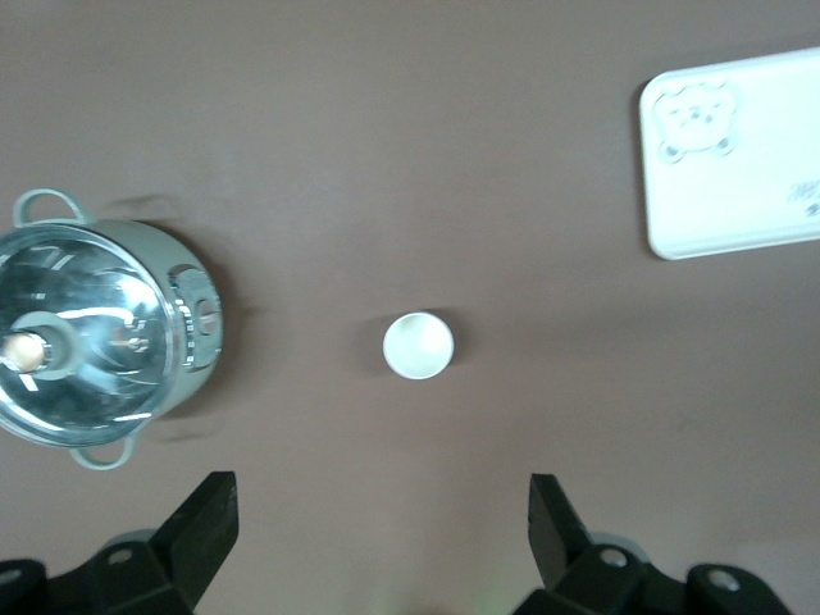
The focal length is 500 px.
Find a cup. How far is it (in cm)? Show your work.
Pixel: (419, 345)
Endpoints: (383, 345), (454, 345)
Apparent size = 454 − 383 = 71 px
True size ≈ 7.9 cm
Distance from the camera = focal length × true size / apparent size = 500 × 7.9 / 71 = 55.6 cm
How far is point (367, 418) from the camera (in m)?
0.67
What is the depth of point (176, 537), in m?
0.12
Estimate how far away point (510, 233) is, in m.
0.62
